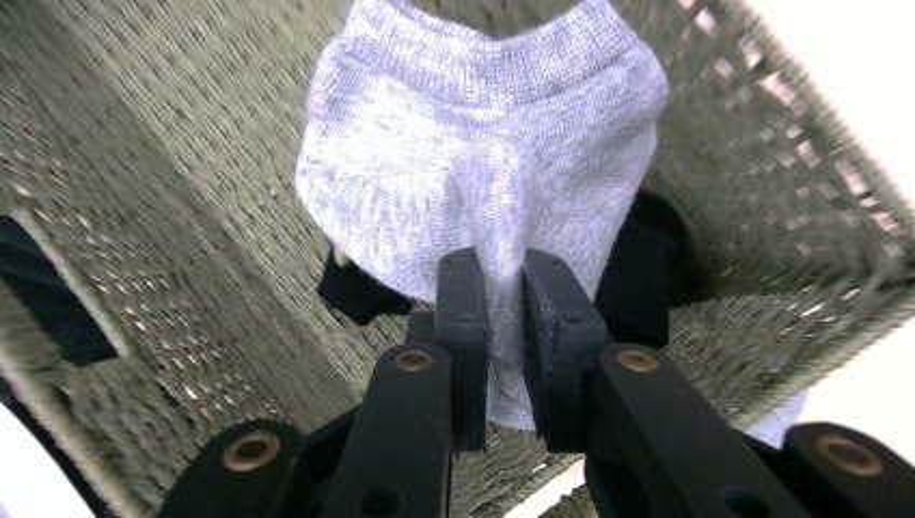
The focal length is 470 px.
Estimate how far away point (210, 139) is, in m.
0.268
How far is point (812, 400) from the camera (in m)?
0.258
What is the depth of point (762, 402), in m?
0.142
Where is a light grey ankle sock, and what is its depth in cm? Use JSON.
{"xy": [478, 143], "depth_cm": 10.0}
